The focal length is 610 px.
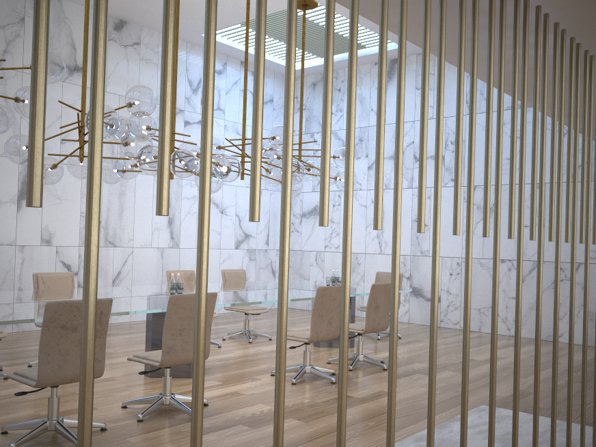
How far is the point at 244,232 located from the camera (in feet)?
39.9

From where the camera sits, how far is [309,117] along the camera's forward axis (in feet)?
42.5

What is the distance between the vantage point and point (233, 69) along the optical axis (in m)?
11.9

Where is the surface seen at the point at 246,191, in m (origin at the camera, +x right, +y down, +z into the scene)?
(-1.04, -0.64, 12.20)

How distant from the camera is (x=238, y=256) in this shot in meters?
12.0

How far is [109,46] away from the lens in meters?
9.77

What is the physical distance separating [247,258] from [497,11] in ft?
32.1

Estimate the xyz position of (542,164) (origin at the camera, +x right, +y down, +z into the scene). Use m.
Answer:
(1.05, -0.25, 2.64)

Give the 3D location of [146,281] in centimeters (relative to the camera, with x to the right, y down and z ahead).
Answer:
(-260, 101, 1034)

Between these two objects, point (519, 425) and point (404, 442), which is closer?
point (404, 442)

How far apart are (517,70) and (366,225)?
31.4ft

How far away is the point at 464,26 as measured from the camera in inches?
79.6

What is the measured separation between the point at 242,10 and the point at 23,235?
4739mm

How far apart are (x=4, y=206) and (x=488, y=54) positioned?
7.91 metres

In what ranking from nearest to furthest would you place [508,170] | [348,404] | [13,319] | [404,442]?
1. [13,319]
2. [404,442]
3. [348,404]
4. [508,170]

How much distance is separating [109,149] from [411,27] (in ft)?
25.2

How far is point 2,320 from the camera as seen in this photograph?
158 inches

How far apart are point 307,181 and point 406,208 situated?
8.12ft

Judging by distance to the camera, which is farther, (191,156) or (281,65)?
(281,65)

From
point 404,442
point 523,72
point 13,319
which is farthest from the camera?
point 404,442

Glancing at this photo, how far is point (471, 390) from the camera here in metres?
6.09

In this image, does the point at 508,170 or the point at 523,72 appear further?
the point at 508,170

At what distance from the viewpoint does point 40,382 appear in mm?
3892
